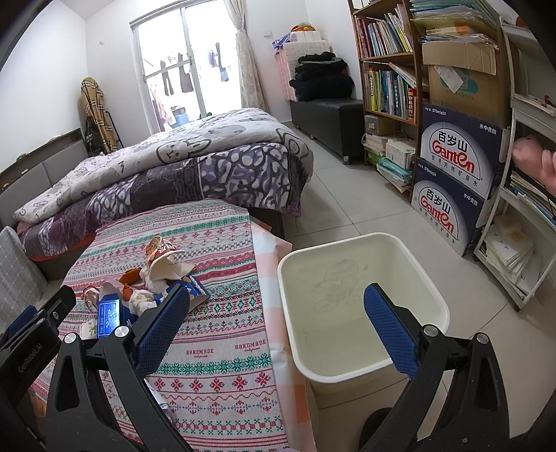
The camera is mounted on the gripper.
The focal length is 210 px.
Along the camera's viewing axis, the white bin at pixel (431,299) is 0.24 meters out.
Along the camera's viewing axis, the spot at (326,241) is 0.76 meters out.
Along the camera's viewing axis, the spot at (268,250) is 0.38 meters out.
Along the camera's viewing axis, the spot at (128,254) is 0.42 meters out.
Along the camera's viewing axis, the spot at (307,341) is 0.40 meters out.
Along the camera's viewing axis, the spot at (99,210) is 0.59 meters out.
